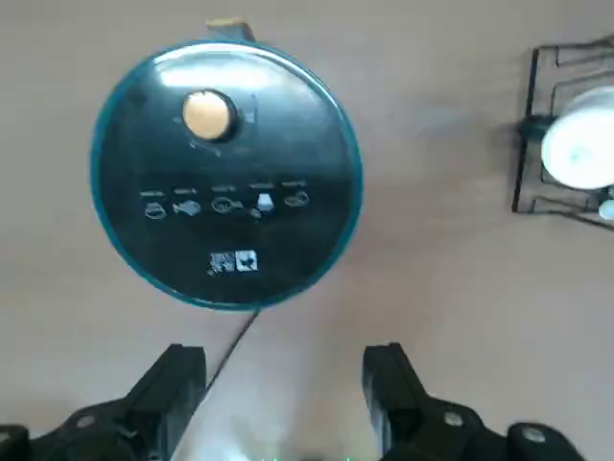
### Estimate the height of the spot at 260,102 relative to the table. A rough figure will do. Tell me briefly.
It's 260 mm up.

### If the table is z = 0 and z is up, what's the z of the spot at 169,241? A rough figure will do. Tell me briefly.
It's 262 mm up.

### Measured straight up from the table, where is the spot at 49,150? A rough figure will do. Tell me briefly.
It's 0 mm up.

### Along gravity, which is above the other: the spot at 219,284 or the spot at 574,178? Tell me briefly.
The spot at 219,284 is higher.

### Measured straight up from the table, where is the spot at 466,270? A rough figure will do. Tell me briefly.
Its height is 0 mm.

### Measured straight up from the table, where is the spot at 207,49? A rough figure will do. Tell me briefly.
It's 259 mm up.

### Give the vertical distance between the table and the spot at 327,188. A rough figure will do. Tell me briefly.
It's 260 mm up.

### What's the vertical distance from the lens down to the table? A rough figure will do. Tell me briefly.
The camera is at 544 mm.

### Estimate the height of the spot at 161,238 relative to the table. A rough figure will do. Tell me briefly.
Its height is 262 mm.

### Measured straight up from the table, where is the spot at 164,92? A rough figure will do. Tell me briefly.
Its height is 260 mm.

